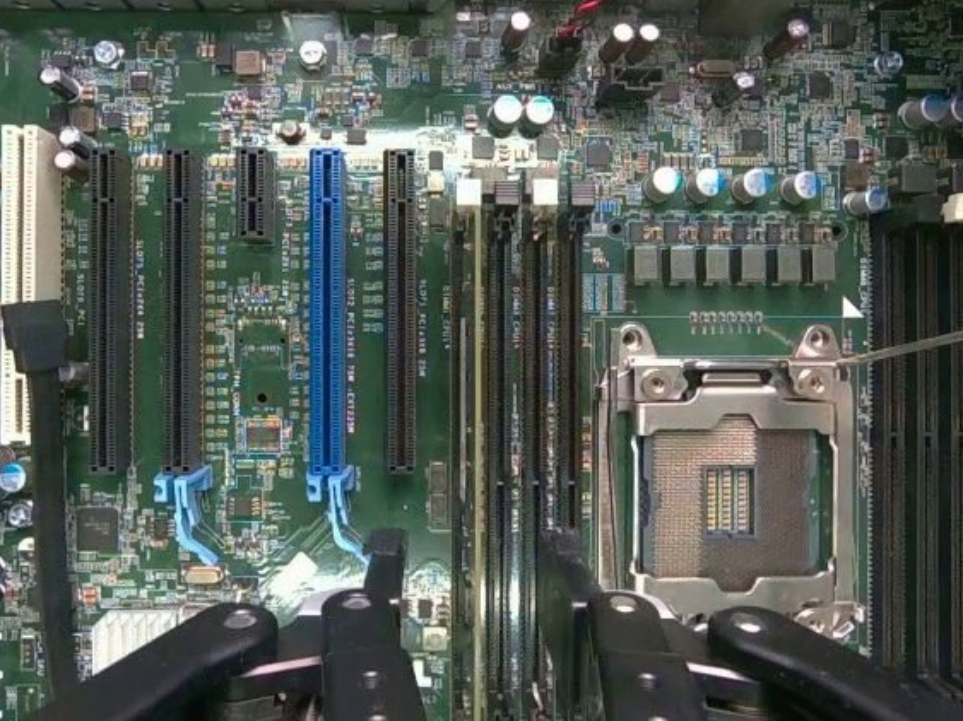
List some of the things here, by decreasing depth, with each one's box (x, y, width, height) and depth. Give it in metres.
1. white plastic connector: [530, 178, 29, 32]; 0.178 m
2. white plastic connector: [457, 176, 25, 32]; 0.177 m
3. black cable: [2, 301, 77, 398]; 0.173 m

